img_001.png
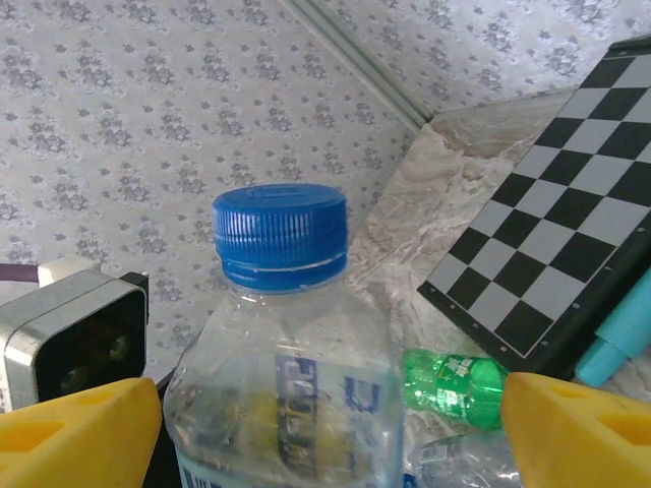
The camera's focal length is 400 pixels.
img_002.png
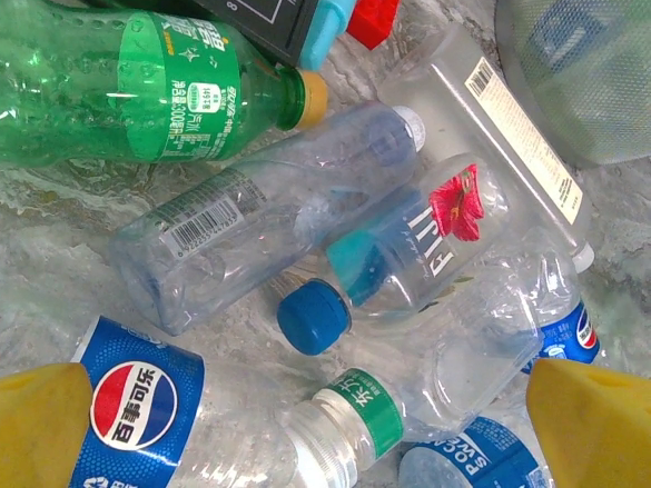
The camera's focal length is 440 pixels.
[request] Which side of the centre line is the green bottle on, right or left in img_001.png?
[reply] right
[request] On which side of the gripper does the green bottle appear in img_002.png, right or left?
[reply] left
